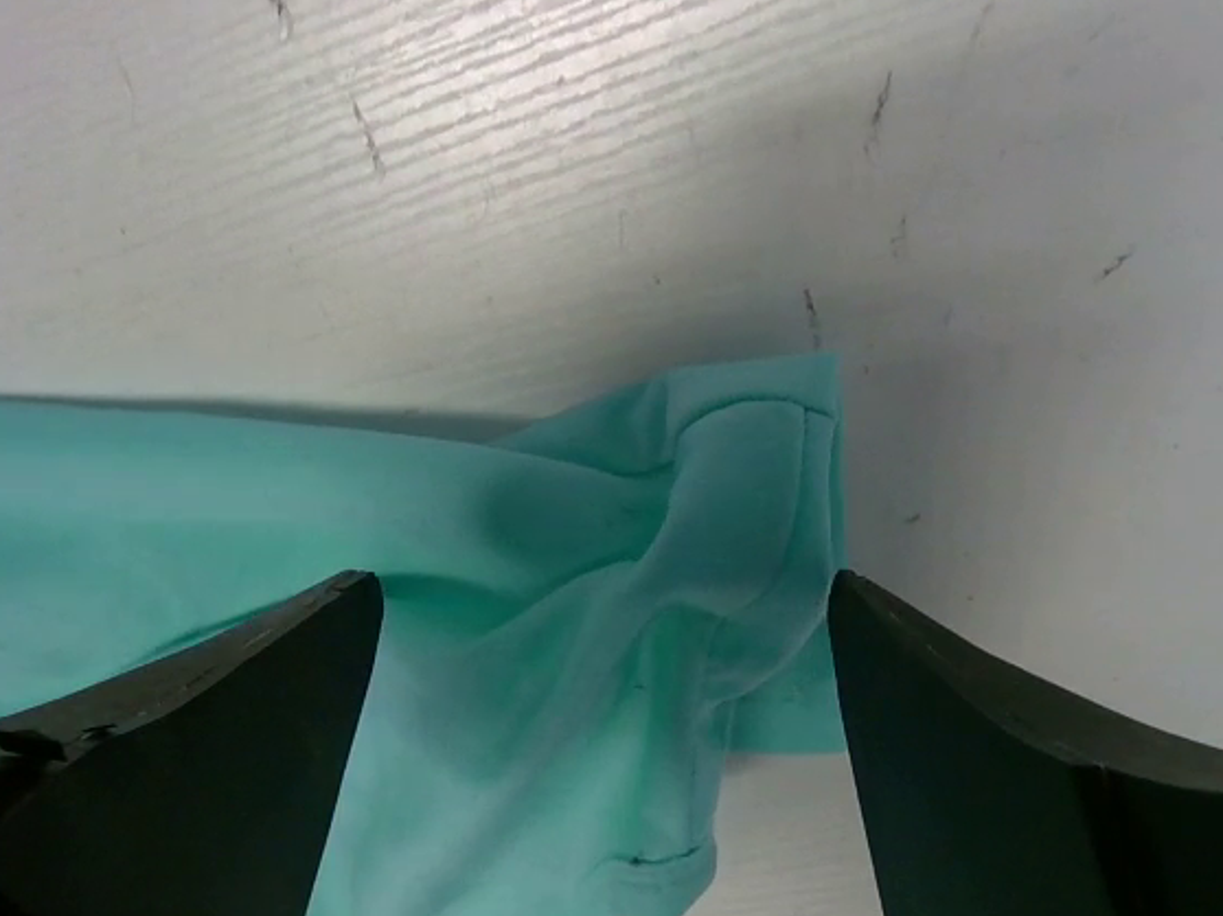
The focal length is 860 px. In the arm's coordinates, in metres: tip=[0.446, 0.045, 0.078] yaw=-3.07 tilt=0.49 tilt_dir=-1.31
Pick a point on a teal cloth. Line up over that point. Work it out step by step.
Teal cloth: pixel (606, 577)
Spot straight below the gripper: (635, 483)
Offset right in the picture ~ -0.005 m
Offset up in the picture ~ -0.020 m
Picture right, in the arm's axes = (cos(yaw), sin(yaw)) = (cos(-3.07), sin(-3.07)) = (-0.997, -0.072)
Picture up, in the arm's axes = (-sin(yaw), cos(yaw)) = (0.072, -0.997)
Move = offset right * picture right + offset up * picture up = -0.005 * (-0.997, -0.072) + (-0.020) * (0.072, -0.997) = (0.004, 0.020) m
New position = tip + move = (0.446, 0.045) + (0.004, 0.020) = (0.450, 0.065) m
Distance to move = sqrt(0.004**2 + 0.020**2) = 0.02040 m
Lined up already (within 0.02 m)? 0.02040 >= 0.02, so no
